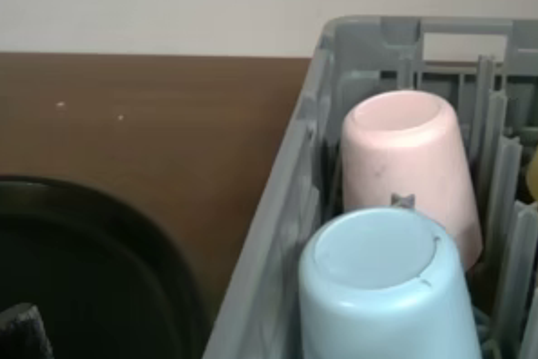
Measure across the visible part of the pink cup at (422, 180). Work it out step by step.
Physical span ≈ 6.2 cm
Edges: (344, 194), (467, 173)
Span in pixels = sqrt((467 - 344)^2 + (194 - 173)^2) = 125 px
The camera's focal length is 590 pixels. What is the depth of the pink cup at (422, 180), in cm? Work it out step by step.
Distance = focal length * physical span / span in pixels = 590 * 6.2 / 125 = 29.3 cm
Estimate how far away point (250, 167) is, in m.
0.451
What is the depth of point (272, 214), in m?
0.235
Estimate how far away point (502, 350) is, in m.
0.278
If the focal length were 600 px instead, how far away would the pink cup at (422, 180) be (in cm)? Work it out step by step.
Distance = focal length * physical span / span in pixels = 600 * 6.2 / 125 = 29.8 cm
